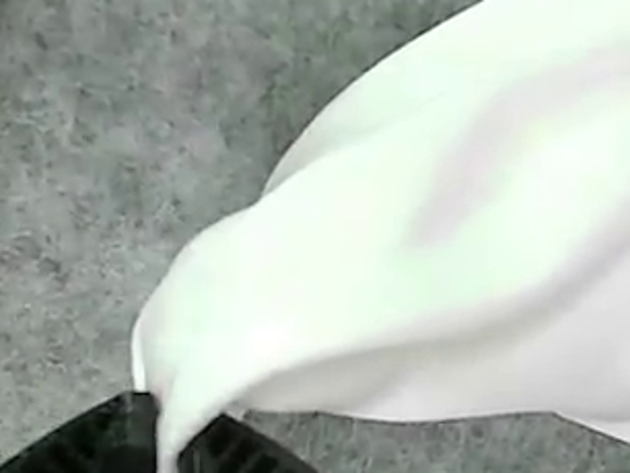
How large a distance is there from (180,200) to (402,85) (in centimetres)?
4.1

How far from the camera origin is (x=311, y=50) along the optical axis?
0.148 meters

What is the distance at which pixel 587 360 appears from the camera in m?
0.144

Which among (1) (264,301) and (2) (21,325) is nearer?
(1) (264,301)

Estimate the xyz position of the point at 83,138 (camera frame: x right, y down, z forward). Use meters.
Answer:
(-0.038, -0.016, 0.151)

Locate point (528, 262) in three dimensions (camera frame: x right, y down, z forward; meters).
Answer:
(0.029, 0.004, 0.136)

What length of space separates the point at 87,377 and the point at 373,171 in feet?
0.214

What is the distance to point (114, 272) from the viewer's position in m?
0.157

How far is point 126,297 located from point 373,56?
57 millimetres

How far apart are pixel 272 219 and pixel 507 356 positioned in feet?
0.132

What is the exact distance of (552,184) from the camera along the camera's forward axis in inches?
5.32

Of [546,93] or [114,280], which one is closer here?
[546,93]

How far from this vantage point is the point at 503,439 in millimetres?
166

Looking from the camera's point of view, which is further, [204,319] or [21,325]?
[21,325]

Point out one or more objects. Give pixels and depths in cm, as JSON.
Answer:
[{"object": "white shirt", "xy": [546, 231], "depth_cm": 13.5}]

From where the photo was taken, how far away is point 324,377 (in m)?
0.141

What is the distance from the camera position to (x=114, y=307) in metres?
0.158

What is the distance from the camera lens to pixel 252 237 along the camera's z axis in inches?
5.42
